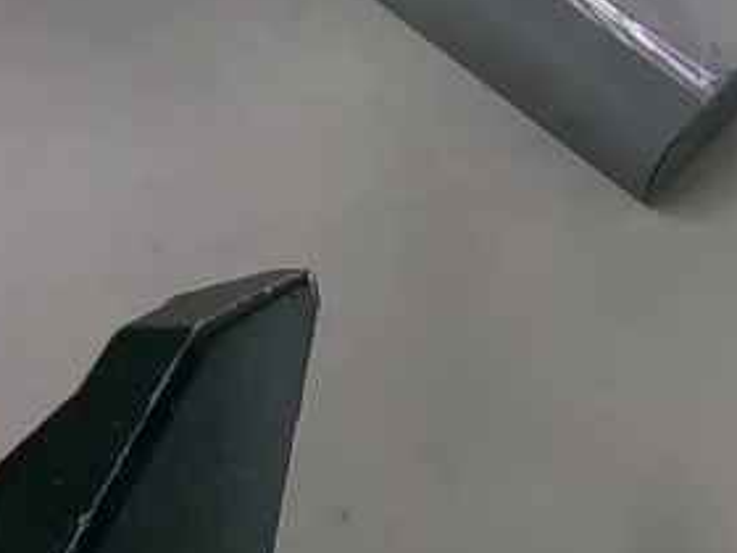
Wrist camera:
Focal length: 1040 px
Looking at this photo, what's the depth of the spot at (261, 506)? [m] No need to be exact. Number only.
0.09
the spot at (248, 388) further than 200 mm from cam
no
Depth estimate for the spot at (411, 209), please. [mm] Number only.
252
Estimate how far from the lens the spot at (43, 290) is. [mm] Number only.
242
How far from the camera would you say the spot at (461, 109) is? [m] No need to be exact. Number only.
0.27
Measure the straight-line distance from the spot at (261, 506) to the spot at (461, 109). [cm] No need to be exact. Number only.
19
